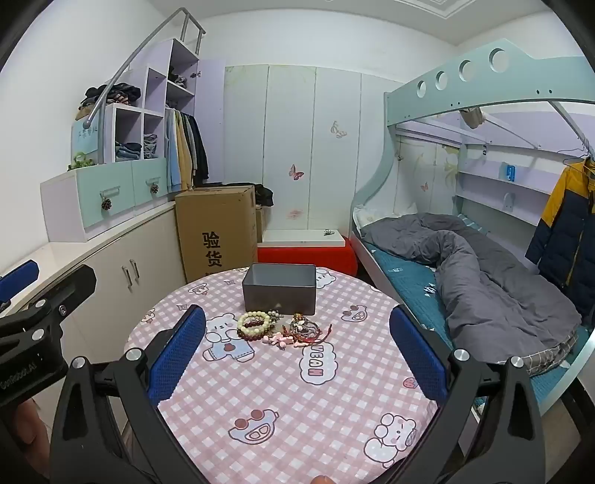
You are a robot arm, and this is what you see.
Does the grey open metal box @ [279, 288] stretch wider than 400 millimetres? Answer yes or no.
No.

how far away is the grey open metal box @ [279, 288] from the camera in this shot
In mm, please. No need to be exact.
429

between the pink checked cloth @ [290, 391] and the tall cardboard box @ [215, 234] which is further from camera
tall cardboard box

